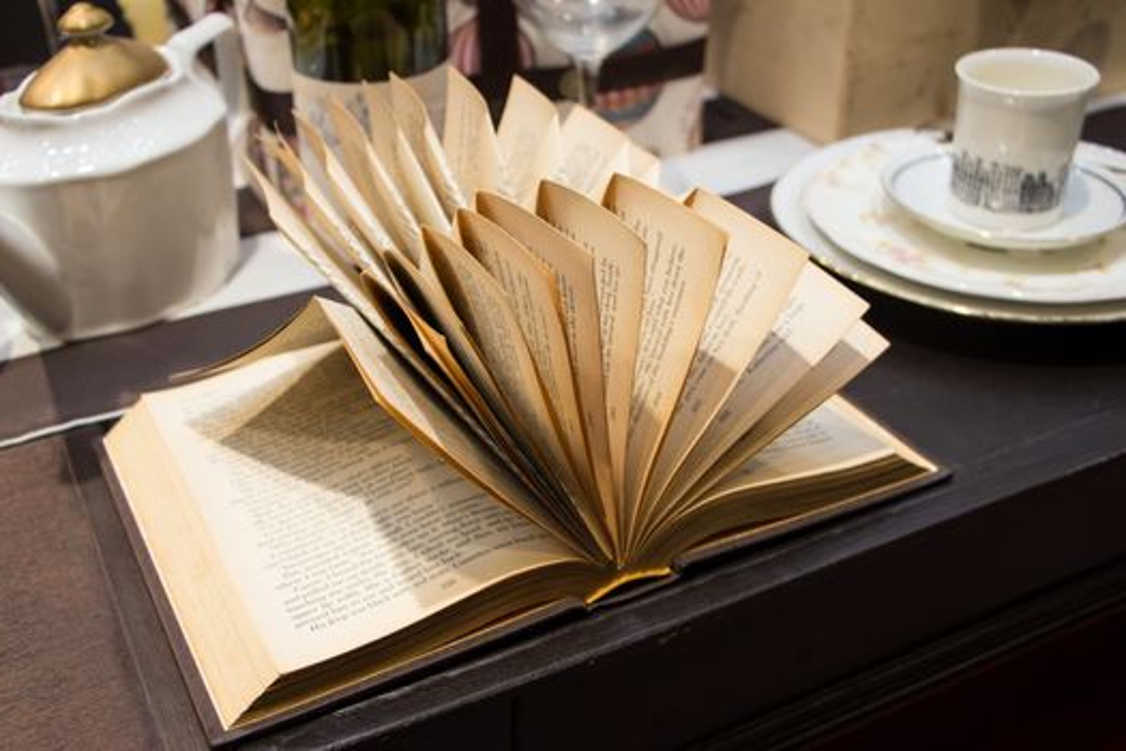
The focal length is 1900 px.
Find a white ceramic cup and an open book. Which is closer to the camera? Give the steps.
White ceramic cup: pixel (1017, 136), depth: about 84.0 cm
Open book: pixel (485, 402), depth: about 68.7 cm
Comparison: 68.7 < 84.0
Answer: open book
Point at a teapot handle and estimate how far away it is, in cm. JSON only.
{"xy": [221, 56], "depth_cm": 90.7}
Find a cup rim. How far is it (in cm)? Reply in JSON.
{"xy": [1028, 54], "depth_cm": 87.1}
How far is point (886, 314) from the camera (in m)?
0.85
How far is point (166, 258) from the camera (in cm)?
84.6
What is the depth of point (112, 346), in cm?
83.9
